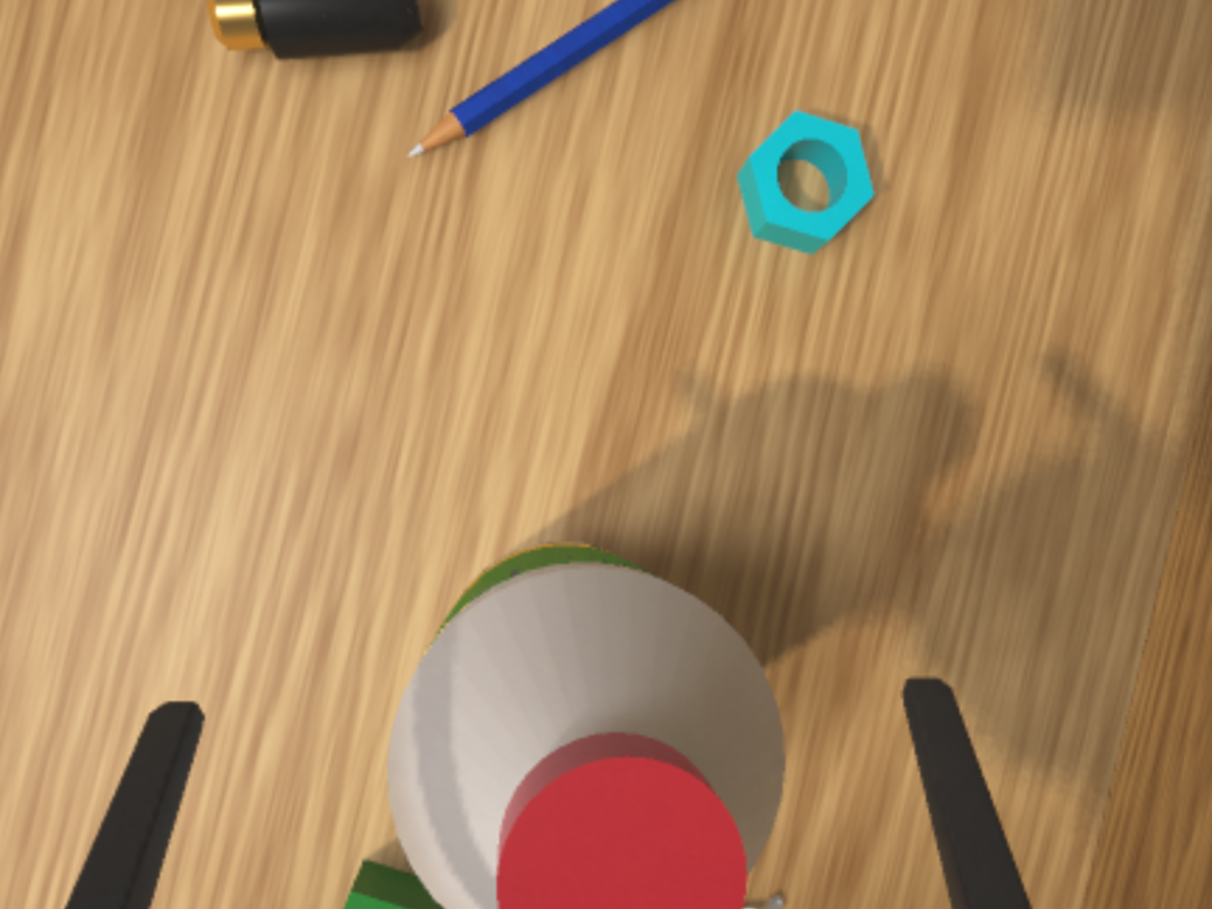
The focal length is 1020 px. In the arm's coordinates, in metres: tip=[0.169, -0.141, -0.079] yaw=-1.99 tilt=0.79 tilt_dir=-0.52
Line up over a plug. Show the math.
Plug: pixel (318, 9)
Spot straight below the gripper: (549, 671)
Error right in the image ≈ -0.051 m
Error up in the image ≈ 0.154 m
Image right, in the arm's axes = (cos(yaw), sin(yaw)) = (cos(-1.99), sin(-1.99)) = (-0.407, -0.913)
Image up, in the arm's axes = (-sin(yaw), cos(yaw)) = (0.913, -0.407)
Move = error right × image right + error up × image up = -0.051 × (-0.407, -0.913) + 0.154 × (0.913, -0.407) = (0.161, -0.016) m
New position = tip + move = (0.169, -0.141) + (0.161, -0.016) = (0.330, -0.157) m
Distance to move = √(0.161² + (-0.016)²) = 0.162 m
Already lined up (within 0.02 m)? 0.162 ≥ 0.02, so no
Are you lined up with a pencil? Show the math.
Pencil: pixel (621, 15)
Spot straight below the gripper: (549, 671)
Error right in the image ≈ 0.029 m
Error up in the image ≈ 0.161 m
Image right, in the arm's axes = (cos(yaw), sin(yaw)) = (cos(-1.99), sin(-1.99)) = (-0.407, -0.913)
Image up, in the arm's axes = (-sin(yaw), cos(yaw)) = (0.913, -0.407)
Move = error right × image right + error up × image up = 0.029 × (-0.407, -0.913) + 0.161 × (0.913, -0.407) = (0.135, -0.092) m
New position = tip + move = (0.169, -0.141) + (0.135, -0.092) = (0.304, -0.233) m
Distance to move = √(0.135² + (-0.092)²) = 0.163 m
Lined up (within 0.02 m)? 0.163 ≥ 0.02, so no
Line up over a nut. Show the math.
Nut: pixel (834, 166)
Spot straight below the gripper: (549, 671)
Error right in the image ≈ 0.089 m
Error up in the image ≈ 0.120 m
Image right, in the arm's axes = (cos(yaw), sin(yaw)) = (cos(-1.99), sin(-1.99)) = (-0.407, -0.913)
Image up, in the arm's axes = (-sin(yaw), cos(yaw)) = (0.913, -0.407)
Move = error right × image right + error up × image up = 0.089 × (-0.407, -0.913) + 0.120 × (0.913, -0.407) = (0.073, -0.130) m
New position = tip + move = (0.169, -0.141) + (0.073, -0.130) = (0.242, -0.271) m
Distance to move = √(0.073² + (-0.130)²) = 0.149 m
Already lined up (within 0.02 m)? 0.149 ≥ 0.02, so no
